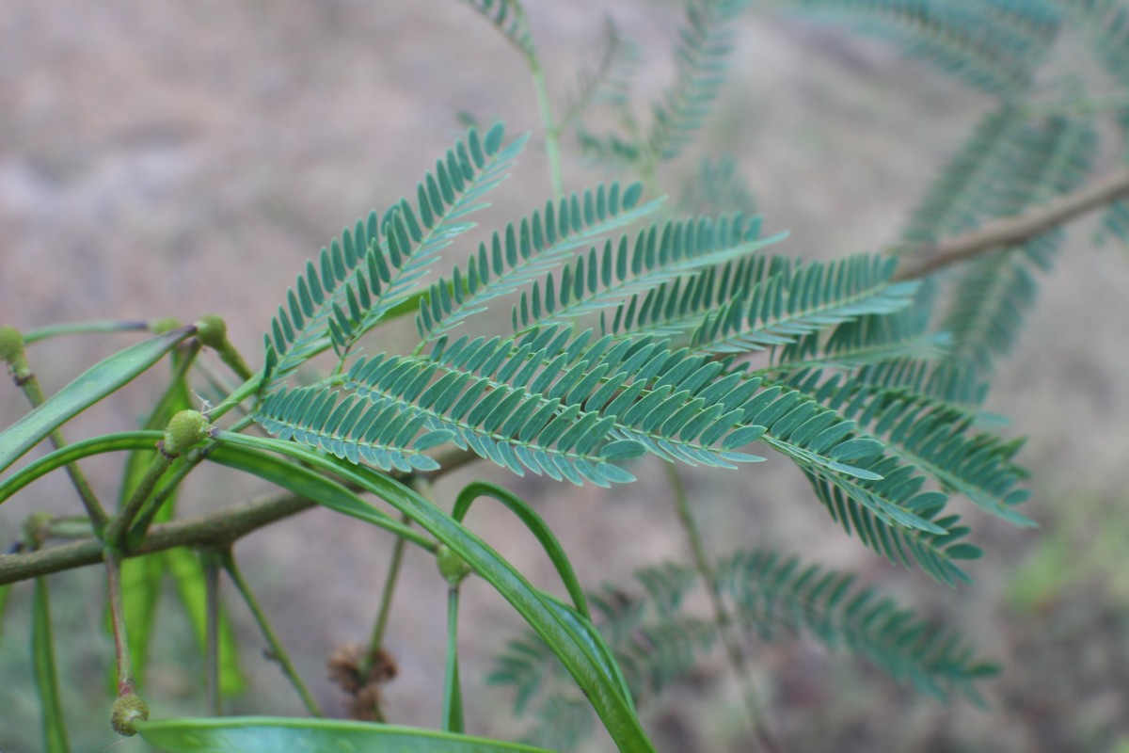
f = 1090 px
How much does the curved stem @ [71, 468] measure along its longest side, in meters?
Probably 0.026 m.

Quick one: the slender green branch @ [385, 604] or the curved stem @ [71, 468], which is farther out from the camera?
That's the slender green branch.

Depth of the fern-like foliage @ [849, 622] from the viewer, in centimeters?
It's 24.4 cm away.

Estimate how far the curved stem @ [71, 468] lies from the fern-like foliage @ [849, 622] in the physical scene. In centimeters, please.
About 16.4 cm apart.

